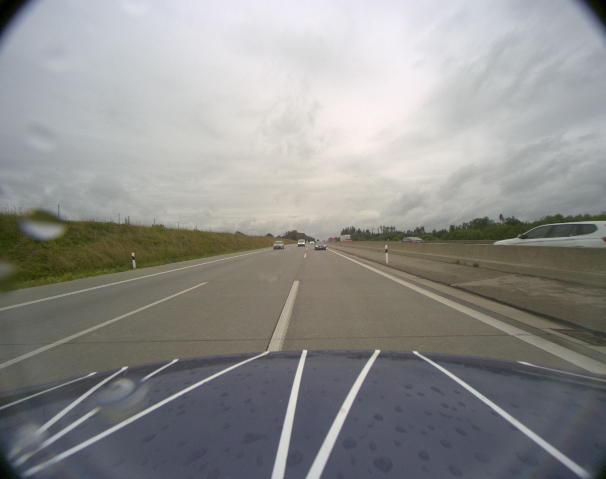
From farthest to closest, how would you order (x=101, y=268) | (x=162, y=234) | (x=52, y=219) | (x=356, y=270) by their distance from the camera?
(x=162, y=234) → (x=52, y=219) → (x=101, y=268) → (x=356, y=270)

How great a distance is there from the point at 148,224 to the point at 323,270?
23.9 meters

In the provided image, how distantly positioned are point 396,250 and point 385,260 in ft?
7.46

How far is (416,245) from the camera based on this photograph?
13590 millimetres

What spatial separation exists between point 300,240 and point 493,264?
173ft

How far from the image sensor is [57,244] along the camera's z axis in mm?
14541

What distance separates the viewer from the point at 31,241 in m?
13.2

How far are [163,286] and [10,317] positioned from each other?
3.63 meters

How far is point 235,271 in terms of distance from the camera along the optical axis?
1246cm

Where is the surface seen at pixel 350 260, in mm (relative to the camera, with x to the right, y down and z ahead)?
(3659, 1654, 16433)

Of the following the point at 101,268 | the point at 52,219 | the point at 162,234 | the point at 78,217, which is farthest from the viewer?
the point at 162,234

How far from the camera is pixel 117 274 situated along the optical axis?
1255 centimetres

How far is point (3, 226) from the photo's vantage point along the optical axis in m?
13.1

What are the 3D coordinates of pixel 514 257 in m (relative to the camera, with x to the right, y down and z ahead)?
(6.87, 0.60, 6.94)

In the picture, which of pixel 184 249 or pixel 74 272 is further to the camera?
pixel 184 249

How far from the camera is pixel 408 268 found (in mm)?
11028

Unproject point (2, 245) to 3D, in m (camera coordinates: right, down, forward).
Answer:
(-16.80, 0.34, 12.20)

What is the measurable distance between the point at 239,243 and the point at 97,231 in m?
29.0

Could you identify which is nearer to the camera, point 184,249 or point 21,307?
point 21,307

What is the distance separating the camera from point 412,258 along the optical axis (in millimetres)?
13763

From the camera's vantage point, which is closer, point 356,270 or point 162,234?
point 356,270

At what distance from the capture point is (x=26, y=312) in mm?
5819

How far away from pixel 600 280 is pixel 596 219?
49060mm
